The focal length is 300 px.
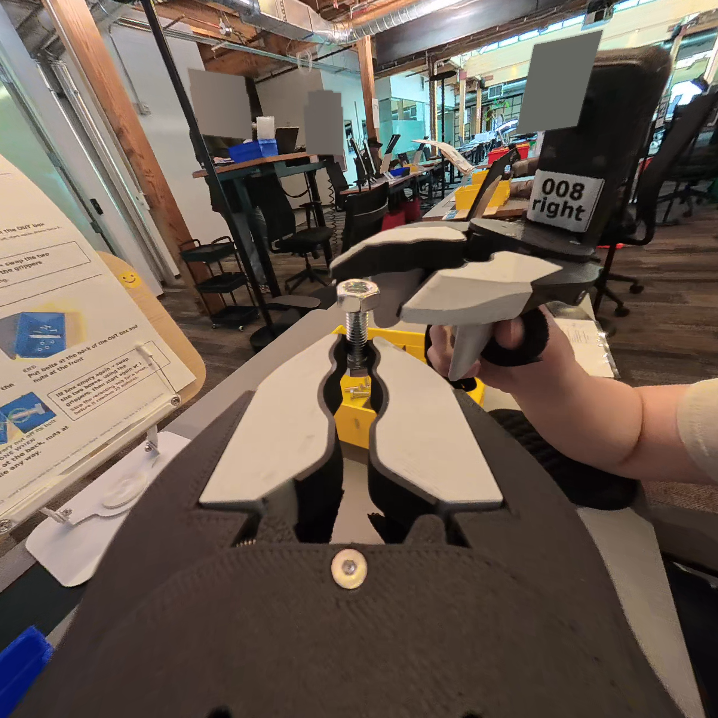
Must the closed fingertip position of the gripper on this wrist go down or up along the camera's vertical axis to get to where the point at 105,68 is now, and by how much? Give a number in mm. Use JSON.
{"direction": "up", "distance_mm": 2017}

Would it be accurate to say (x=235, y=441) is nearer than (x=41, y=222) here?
Yes

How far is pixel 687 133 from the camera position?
1440 millimetres

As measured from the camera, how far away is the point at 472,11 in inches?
171.01

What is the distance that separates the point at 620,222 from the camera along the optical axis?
1.537 metres

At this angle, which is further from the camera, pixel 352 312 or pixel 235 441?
pixel 352 312

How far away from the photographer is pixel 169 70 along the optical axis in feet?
4.900

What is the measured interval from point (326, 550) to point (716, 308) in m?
2.782

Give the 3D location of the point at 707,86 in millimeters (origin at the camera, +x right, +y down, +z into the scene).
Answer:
(4398, -3436, 3799)

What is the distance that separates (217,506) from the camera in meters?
0.064

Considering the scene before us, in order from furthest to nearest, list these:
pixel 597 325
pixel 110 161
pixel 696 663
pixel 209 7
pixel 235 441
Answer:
pixel 209 7, pixel 110 161, pixel 597 325, pixel 696 663, pixel 235 441

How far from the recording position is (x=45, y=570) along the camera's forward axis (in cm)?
39.6

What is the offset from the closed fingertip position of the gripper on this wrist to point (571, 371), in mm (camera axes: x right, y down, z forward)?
(195, 20, 132)

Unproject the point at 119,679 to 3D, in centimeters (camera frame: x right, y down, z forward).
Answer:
(-3.1, 4.2, 4.0)

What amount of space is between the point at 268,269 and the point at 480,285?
2791mm

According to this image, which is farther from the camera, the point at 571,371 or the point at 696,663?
the point at 696,663

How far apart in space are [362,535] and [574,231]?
371 mm

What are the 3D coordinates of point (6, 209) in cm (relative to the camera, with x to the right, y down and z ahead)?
(-40.7, -17.3, 34.8)

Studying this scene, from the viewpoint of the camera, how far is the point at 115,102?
85.09 inches

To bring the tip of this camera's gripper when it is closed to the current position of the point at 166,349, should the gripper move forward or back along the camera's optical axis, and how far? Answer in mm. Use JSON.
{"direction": "forward", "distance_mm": 299}

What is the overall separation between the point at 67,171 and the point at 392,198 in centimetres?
386.1

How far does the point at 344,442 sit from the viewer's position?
1.627 feet

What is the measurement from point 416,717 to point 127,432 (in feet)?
1.491

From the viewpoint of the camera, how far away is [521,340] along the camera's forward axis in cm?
15.3

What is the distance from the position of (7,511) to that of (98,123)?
5.016 metres

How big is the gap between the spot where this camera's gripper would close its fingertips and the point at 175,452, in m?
0.536

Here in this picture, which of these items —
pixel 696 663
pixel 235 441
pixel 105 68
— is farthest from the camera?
pixel 105 68
